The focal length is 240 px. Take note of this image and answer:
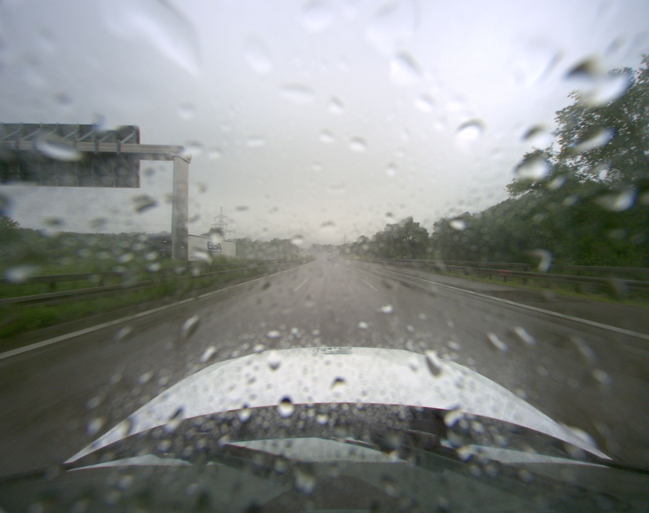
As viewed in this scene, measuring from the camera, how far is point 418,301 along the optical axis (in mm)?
8185

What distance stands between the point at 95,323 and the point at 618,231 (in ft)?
112

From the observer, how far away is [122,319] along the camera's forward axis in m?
7.39

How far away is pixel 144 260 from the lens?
10.2 meters

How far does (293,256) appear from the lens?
154 feet

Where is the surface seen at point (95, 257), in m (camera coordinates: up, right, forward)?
(-0.11, -8.70, 9.05)

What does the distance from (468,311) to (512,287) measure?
285 inches

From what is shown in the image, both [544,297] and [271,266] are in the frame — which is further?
[271,266]

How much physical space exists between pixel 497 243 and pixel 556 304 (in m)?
63.7

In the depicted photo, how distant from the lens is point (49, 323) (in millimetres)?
5521

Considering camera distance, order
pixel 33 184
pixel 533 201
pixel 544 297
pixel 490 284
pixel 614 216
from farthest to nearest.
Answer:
pixel 533 201 → pixel 614 216 → pixel 33 184 → pixel 490 284 → pixel 544 297

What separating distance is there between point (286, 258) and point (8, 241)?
40816 millimetres

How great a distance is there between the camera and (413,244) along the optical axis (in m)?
52.2

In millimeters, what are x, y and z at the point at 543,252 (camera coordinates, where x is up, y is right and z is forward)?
(541, 43427, 49243)

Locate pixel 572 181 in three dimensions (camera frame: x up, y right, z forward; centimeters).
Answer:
(718, 2404, 2403)

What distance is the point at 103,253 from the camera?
9.46 meters

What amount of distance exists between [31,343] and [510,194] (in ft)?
114

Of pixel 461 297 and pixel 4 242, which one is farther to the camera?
pixel 4 242

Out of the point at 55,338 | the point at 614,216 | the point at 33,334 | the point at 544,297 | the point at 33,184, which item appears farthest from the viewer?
the point at 614,216

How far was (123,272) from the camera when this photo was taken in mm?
8144

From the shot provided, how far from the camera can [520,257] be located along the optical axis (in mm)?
68400

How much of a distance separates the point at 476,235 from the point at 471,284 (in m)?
56.0
